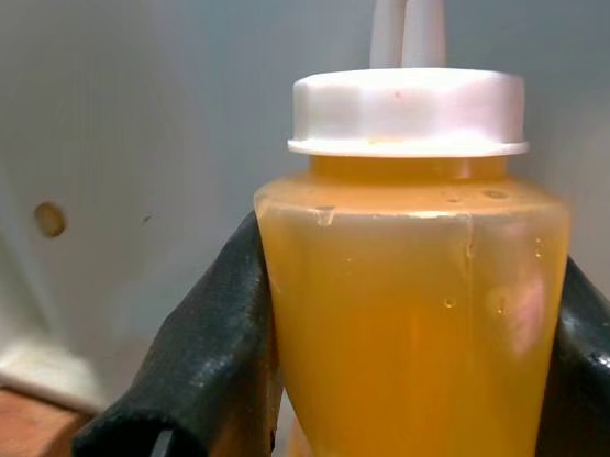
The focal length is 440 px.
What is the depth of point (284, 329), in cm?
6.7
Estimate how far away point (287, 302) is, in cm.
6.4
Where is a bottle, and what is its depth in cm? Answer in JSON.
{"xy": [411, 291], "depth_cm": 5.7}
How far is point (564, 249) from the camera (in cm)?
6.6
